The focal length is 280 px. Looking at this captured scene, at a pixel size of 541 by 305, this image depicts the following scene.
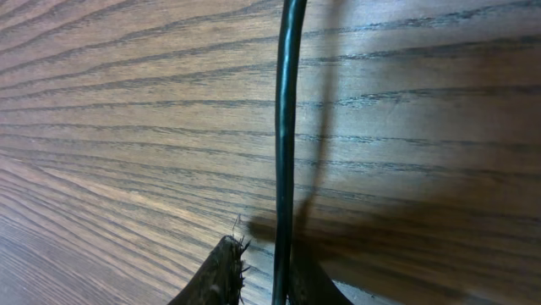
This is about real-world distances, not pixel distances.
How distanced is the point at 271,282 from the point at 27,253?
0.214 meters

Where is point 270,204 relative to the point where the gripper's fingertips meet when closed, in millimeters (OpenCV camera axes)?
(1, -16, 3)

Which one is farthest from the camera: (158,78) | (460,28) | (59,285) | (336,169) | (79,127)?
(59,285)

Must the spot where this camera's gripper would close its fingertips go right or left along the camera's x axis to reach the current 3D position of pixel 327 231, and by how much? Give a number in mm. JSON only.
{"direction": "right", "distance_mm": 20}

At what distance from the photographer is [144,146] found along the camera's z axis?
0.396 feet

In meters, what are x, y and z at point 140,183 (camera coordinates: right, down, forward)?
(-0.060, 0.015, 0.128)

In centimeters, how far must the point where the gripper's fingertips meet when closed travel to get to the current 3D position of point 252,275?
2.2

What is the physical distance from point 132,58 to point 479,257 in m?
0.136

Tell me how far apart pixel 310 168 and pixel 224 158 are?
0.033m

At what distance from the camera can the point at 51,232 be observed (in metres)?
0.182

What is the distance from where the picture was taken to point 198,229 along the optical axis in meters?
0.117

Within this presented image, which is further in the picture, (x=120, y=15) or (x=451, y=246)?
(x=120, y=15)

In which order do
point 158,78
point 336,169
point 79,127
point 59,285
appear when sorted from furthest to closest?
point 59,285 → point 79,127 → point 158,78 → point 336,169

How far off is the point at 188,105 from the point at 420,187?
0.083 meters

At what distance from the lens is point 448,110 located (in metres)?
0.068

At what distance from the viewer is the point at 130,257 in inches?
5.75

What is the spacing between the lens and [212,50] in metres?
0.094

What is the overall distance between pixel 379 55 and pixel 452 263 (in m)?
0.060

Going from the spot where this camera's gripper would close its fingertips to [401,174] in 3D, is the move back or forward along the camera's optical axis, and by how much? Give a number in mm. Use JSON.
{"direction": "back", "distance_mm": 19}

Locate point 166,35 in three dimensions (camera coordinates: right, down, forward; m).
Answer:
(-0.038, -0.043, 0.102)

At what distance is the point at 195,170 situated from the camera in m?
0.110

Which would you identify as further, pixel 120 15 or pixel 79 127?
pixel 79 127

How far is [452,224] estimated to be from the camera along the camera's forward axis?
7.3 centimetres

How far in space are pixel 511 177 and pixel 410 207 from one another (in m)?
0.024

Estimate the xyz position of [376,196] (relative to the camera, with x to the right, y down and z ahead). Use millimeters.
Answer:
(32, 13, 80)

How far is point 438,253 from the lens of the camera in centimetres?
7.6

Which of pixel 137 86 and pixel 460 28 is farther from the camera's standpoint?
pixel 137 86
